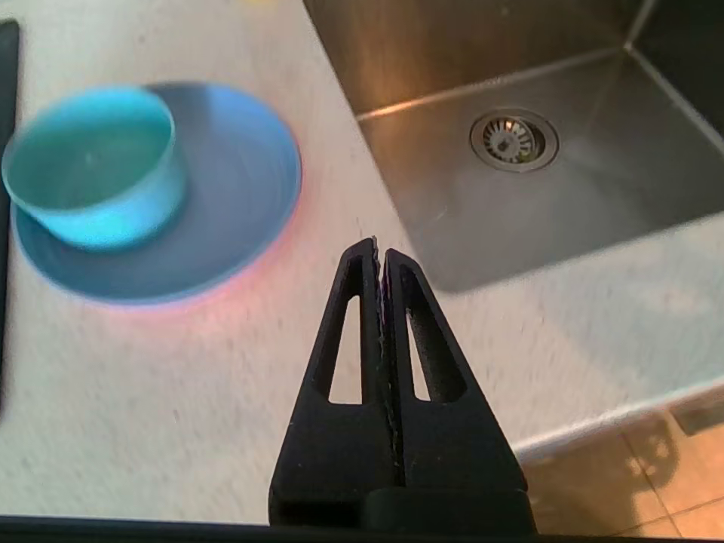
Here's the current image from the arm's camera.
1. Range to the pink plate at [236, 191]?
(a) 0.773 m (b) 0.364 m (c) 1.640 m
(b)
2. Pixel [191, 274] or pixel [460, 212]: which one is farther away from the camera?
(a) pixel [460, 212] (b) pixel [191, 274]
(a)
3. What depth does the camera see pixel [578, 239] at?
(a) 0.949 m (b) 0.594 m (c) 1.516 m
(b)
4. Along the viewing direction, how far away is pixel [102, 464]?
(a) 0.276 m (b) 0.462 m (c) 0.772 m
(a)
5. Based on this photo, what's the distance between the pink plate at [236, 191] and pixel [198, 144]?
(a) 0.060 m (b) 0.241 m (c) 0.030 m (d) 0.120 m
(a)
